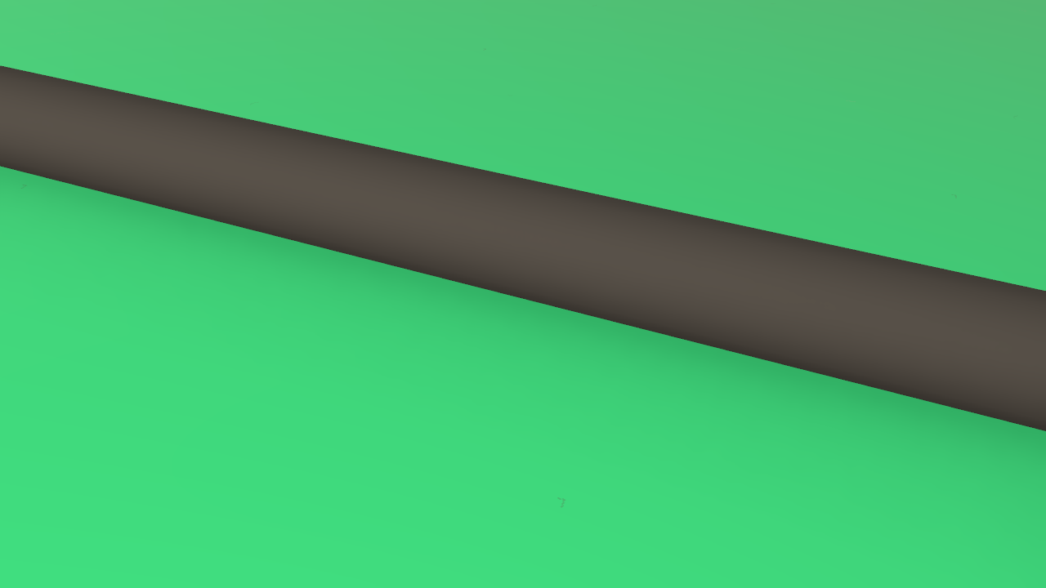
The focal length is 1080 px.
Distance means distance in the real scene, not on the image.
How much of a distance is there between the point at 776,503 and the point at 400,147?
0.16 meters

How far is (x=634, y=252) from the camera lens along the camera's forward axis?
0.21 metres

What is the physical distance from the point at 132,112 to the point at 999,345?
0.19 meters

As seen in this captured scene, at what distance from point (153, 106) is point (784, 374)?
0.15 m

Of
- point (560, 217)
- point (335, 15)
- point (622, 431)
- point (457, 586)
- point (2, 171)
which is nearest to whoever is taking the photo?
point (457, 586)

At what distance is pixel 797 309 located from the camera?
197 mm

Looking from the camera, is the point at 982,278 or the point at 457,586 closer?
the point at 457,586

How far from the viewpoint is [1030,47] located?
0.42 metres

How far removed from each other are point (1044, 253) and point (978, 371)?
92 mm

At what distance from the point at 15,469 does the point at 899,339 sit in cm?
15.2

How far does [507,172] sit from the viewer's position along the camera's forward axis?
0.29m

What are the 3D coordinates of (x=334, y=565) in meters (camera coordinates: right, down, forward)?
(-0.028, 0.040, 0.160)

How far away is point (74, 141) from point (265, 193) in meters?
0.05

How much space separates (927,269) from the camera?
0.20 meters

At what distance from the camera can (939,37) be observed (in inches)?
16.72

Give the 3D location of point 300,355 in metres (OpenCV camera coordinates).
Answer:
(-0.043, 0.012, 0.208)

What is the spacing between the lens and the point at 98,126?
0.25 meters

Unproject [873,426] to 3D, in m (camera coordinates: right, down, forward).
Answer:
(0.064, 0.024, 0.197)

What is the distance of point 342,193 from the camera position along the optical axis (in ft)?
0.74

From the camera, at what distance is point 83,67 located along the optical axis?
345 mm

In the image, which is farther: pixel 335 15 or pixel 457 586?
pixel 335 15

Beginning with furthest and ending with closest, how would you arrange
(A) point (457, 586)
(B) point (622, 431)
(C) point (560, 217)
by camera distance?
(C) point (560, 217)
(B) point (622, 431)
(A) point (457, 586)

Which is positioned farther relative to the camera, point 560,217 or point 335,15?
point 335,15
